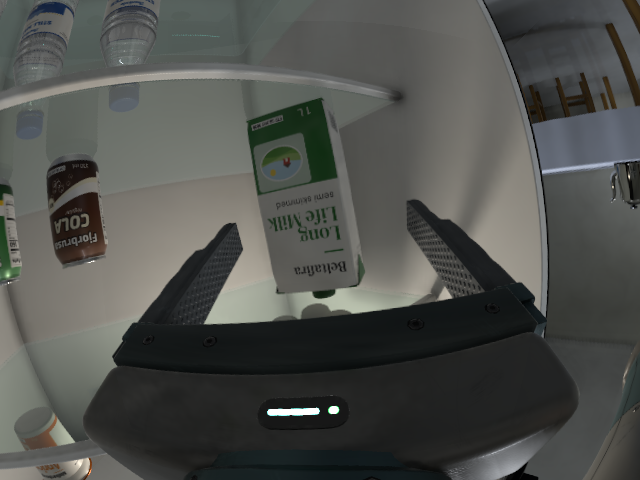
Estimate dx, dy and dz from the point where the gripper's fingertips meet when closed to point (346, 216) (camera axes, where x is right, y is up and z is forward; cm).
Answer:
(2.4, 1.2, 5.7)

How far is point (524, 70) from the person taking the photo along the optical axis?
1322 millimetres

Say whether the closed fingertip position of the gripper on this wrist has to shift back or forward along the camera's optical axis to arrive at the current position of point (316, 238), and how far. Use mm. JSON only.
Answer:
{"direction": "forward", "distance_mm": 65}

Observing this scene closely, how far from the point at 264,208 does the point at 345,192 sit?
85 millimetres

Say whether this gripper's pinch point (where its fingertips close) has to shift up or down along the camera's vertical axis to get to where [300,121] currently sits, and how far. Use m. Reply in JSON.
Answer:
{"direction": "up", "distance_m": 0.107}

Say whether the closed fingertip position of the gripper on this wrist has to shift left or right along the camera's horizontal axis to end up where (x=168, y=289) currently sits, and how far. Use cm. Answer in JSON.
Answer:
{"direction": "left", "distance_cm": 7.8}

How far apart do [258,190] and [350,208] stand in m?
0.098

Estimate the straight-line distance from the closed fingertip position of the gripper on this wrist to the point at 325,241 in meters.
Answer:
0.064

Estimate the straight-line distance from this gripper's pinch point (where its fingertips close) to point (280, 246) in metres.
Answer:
0.089

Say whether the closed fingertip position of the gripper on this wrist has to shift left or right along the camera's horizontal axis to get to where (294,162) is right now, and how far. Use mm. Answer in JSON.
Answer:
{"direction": "left", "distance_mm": 27}

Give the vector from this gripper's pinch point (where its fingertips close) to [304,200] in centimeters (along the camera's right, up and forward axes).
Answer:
(-1.7, 2.8, 6.2)

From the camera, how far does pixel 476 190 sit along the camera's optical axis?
0.241 m

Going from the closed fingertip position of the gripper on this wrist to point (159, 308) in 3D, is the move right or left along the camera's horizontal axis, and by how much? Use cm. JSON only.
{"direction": "left", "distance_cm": 7.4}

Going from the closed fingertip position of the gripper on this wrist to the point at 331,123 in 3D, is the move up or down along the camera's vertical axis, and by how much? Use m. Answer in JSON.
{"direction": "up", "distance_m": 0.108}

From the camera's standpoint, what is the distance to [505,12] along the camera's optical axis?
749 mm

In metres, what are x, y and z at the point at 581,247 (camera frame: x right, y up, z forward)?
(2.855, -0.082, 2.095)

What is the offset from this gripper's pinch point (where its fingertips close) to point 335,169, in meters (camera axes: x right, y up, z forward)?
(0.013, 0.056, 0.051)

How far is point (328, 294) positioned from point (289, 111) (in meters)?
0.197

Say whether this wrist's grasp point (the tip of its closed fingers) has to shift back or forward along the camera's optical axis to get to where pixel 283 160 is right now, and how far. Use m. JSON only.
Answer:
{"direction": "forward", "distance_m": 0.062}

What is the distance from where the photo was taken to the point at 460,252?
4.73 inches
